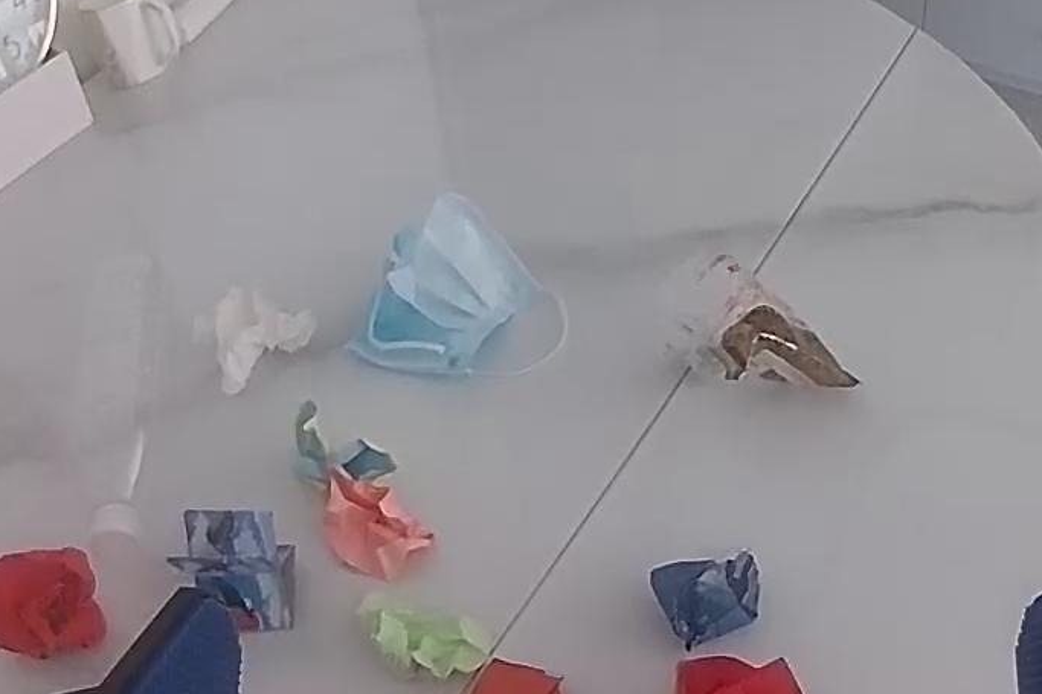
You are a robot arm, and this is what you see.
Query: Set the gripper width for the blue mask at (455,281): how wide is it?
(A) 8.5 inches
(B) 4.2 inches
Result: B
Query: Hey, which is nearer the camera, the red wrapper at (31,604) or the blue mask at (455,281)?
(A) the red wrapper
(B) the blue mask
Result: A
Query: How much distance lies between the red wrapper at (31,604) and the blue mask at (455,281), point to point?
(A) 18.5 inches
(B) 12.0 inches
Result: B
